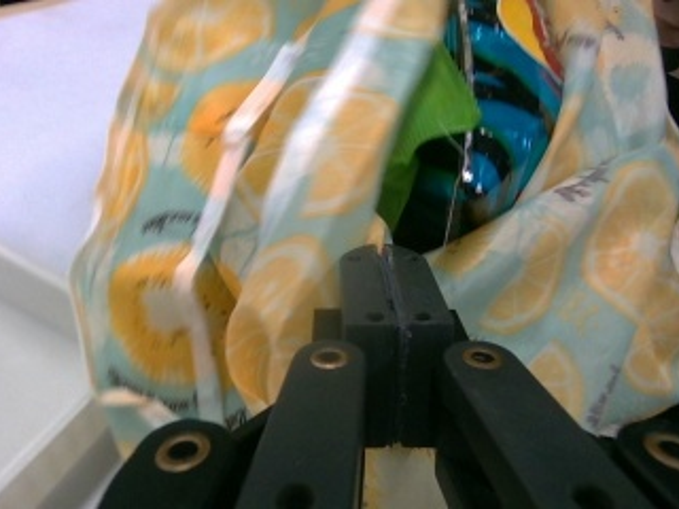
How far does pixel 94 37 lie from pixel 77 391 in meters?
0.35

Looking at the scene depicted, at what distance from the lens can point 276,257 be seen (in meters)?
0.10

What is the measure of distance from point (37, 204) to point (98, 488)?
6.43 inches

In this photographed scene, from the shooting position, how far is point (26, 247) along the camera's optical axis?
23.1cm

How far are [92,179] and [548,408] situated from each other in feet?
0.95

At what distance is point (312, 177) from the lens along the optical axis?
4.29 inches

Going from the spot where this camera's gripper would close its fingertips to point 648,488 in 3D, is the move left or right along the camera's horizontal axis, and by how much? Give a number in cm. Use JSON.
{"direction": "right", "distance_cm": 2.6}

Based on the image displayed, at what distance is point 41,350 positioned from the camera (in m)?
0.19

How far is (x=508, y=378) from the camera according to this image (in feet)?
0.22

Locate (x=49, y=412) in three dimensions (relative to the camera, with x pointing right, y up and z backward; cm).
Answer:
(-11.3, -6.2, -17.7)

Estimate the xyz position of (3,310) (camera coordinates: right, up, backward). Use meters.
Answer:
(-0.149, -0.025, -0.201)

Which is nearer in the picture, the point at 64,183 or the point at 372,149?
the point at 372,149

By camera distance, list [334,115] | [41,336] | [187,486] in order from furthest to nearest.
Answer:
[41,336], [334,115], [187,486]

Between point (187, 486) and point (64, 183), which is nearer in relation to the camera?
point (187, 486)

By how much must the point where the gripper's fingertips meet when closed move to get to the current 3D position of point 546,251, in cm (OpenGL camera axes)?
(4.9, 0.8, -1.4)

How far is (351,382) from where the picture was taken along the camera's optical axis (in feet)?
0.22

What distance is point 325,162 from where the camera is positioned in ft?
0.36

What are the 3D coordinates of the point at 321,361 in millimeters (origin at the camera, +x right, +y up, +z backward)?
(-3, -17, -74)

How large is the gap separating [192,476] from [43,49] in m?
0.43

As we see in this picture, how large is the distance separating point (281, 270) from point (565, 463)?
0.221 ft

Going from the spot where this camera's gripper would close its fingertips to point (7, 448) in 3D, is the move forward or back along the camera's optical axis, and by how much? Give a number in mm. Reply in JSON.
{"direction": "forward", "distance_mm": 51}

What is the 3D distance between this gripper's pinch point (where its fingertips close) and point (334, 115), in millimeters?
45

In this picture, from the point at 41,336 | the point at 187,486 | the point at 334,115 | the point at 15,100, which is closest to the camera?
the point at 187,486

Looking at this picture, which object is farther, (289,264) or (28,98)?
(28,98)

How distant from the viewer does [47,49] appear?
0.37 meters

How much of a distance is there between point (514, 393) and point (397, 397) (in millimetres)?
23

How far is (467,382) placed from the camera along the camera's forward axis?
6.6 cm
